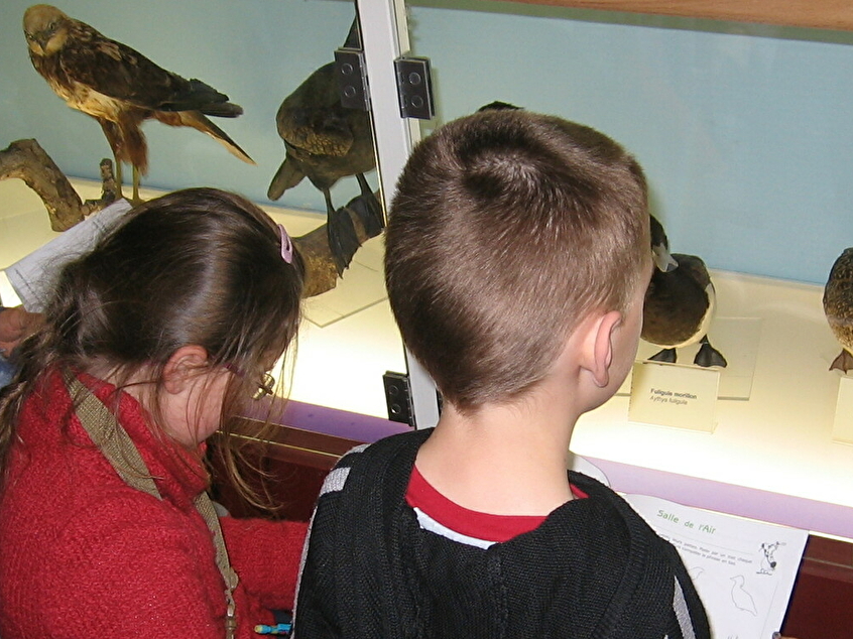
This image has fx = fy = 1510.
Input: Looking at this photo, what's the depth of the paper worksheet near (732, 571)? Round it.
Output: 152 cm.
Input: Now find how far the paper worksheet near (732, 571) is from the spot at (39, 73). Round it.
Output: 109 cm.
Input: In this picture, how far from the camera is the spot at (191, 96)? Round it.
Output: 182 cm.
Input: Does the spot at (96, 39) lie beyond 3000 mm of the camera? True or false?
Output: False.
